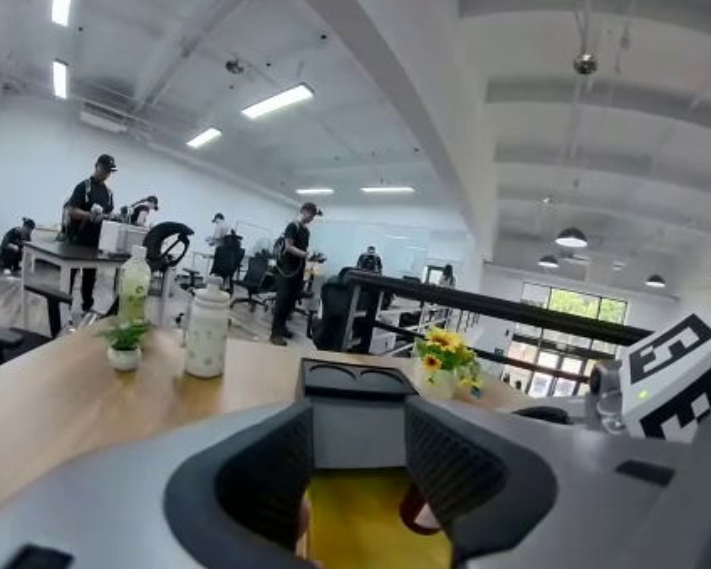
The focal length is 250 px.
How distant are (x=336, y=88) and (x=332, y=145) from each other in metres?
1.661

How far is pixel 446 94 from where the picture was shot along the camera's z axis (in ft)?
5.486

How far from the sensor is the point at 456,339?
55.8cm

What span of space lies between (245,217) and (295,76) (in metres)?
3.494

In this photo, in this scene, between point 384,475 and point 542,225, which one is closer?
point 384,475

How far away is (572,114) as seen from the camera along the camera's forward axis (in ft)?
7.748

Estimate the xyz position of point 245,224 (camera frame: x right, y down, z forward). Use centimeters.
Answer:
(-260.4, -142.4, 564.0)

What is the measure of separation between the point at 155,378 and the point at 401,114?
1.892 meters

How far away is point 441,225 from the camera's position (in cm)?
519.2

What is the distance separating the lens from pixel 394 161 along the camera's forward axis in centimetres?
494.9

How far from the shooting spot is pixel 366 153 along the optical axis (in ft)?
15.859

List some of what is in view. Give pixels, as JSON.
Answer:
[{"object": "yellow box floor", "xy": [368, 544]}]

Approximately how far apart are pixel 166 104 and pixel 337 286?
5.218m

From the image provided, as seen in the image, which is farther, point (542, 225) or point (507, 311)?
point (542, 225)

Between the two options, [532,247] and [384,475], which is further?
[532,247]

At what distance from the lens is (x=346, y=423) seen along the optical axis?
301 millimetres

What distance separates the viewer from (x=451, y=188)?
2.626m

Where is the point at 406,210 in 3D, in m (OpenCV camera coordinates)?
(1.193, -1.727, 5.698)
